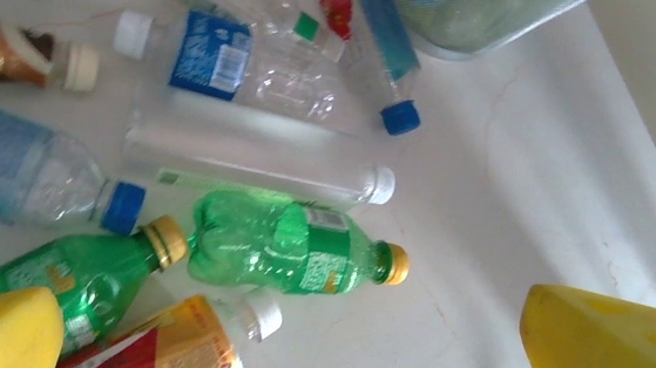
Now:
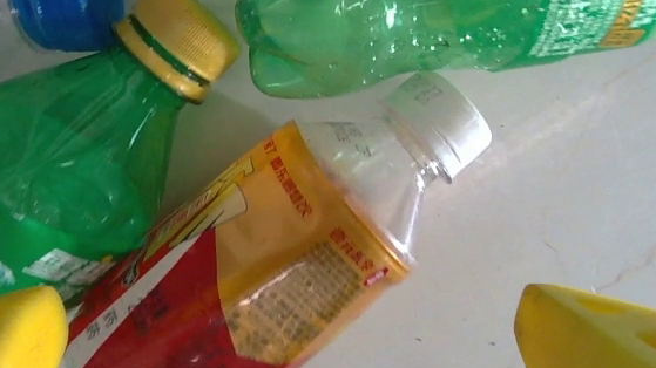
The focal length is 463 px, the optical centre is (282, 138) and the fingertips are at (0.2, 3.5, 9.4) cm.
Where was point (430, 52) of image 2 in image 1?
[263, 274]
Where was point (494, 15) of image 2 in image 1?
[288, 266]
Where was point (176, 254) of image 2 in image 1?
[135, 338]
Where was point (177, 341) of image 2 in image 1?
out of view
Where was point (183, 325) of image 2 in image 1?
out of view
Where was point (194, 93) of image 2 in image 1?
[165, 264]
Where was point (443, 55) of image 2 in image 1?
[267, 277]
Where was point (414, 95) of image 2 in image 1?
[255, 295]
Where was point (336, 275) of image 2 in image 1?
[210, 360]
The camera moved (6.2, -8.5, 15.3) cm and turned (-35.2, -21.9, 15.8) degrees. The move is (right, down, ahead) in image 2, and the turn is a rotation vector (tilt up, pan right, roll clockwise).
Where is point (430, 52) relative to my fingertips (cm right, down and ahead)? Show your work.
Same point in image 1: (263, 274)
Lens distortion: small
Without the rotation = (263, 274) rotated by (35.2, 21.9, -15.8) degrees = (451, -48)
Shift in y = -48 - 52 = -100 px
Pixels from centre = -48 - 138 = -186 px
Depth = (focal length * move down - pixels from centre * move ahead) / shift = (463 * (-8.5) - (-186) * 15.3) / (-100) = (-3935.5 - (-2845.8)) / (-100) = -1089.7 / (-100) = 10.9 cm
Right of the camera = (x - centre x) * depth / focal length = (430 - 282) * 10.9 / 463 = 3.5 cm
Down from the camera = (y - centre y) * depth / focal length = (52 - 138) * 10.9 / 463 = -2.0 cm
Offset = (right, down, depth) - fingertips = (3.5, -2.0, 10.9) - (0.2, 3.5, 9.4) = (3.3, -5.5, 1.5) cm
If I closed now, would that point be between the fingertips? no
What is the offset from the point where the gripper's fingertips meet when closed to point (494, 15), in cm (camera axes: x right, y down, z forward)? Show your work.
Same point in image 1: (288, 266)
Lens distortion: small
Without the rotation = (288, 266) rotated by (35.2, 21.9, -15.8) degrees = (479, -66)
Shift in y = -66 - 15 = -81 px
Pixels from centre = -66 - 138 = -204 px
Depth = (focal length * move down - pixels from centre * move ahead) / shift = (463 * (-8.5) - (-204) * 15.3) / (-81) = (-3935.5 - (-3121.2)) / (-81) = -814.3 / (-81) = 10.1 cm
Right of the camera = (x - centre x) * depth / focal length = (494 - 282) * 10.1 / 463 = 4.6 cm
Down from the camera = (y - centre y) * depth / focal length = (15 - 138) * 10.1 / 463 = -2.7 cm
Offset = (right, down, depth) - fingertips = (4.6, -2.7, 10.1) - (0.2, 3.5, 9.4) = (4.4, -6.2, 0.7) cm
If I closed now, would that point be between the fingertips? no
